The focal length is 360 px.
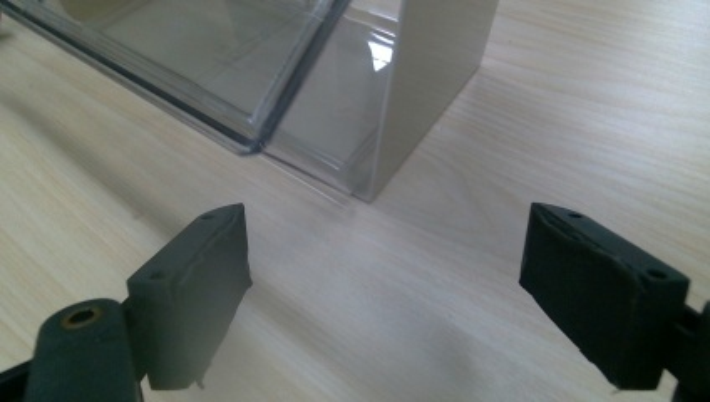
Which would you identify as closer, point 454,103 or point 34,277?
point 34,277

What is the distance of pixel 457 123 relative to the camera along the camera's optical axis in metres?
0.207

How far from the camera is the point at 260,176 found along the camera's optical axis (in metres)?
0.192

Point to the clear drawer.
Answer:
(208, 57)

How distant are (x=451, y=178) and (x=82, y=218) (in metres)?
0.188

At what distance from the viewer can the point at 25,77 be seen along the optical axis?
24.6 centimetres

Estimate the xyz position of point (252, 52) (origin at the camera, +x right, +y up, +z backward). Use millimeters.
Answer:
(-70, 103, -250)

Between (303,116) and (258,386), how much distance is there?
14.3 centimetres

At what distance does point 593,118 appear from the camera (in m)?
0.206

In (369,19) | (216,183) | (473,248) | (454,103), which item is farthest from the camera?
(369,19)

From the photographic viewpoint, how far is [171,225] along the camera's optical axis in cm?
17.8

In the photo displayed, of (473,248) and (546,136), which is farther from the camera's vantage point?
(546,136)

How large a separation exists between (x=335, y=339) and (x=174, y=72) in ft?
0.670

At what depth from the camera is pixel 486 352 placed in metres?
0.141

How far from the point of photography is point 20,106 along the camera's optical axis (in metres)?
0.231

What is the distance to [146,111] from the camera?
224mm

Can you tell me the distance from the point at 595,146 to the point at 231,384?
21.1 cm

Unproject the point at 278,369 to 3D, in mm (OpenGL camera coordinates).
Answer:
(-29, -65, -141)
